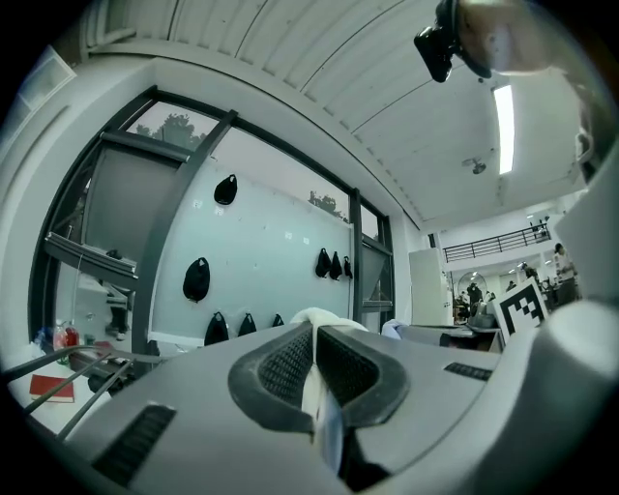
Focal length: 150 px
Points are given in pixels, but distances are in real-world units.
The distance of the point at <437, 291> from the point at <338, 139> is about 219 centimeters.
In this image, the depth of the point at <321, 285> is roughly 130 centimeters.
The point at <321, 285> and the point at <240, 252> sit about 75 centimeters from each other.
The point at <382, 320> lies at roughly 198 centimeters from the camera.
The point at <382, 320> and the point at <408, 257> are 103 centimeters apart.
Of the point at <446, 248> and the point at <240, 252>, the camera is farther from the point at <446, 248>.
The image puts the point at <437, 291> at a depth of 152 centimeters.
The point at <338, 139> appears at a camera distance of 135 centimeters.
